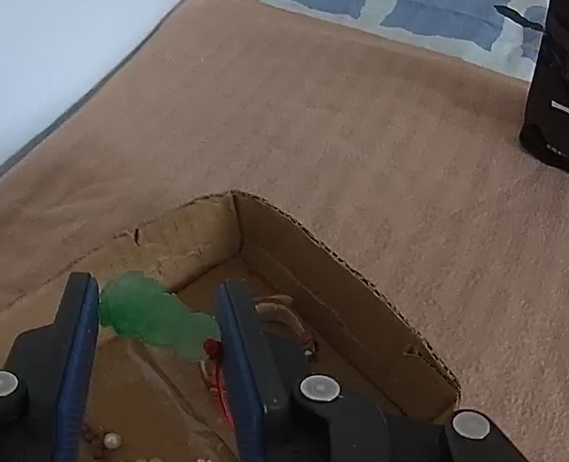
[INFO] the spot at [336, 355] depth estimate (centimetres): 27.6
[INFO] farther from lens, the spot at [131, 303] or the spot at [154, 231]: spot at [154, 231]
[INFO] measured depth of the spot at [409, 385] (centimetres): 23.6
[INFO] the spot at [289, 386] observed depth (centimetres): 8.3
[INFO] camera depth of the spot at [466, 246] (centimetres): 32.3
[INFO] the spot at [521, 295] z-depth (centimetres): 29.9
